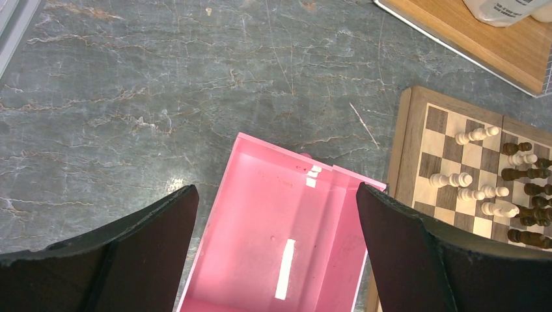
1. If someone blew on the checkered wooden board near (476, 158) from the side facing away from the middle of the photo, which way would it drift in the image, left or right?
Left
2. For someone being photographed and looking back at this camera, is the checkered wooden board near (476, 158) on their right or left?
Left
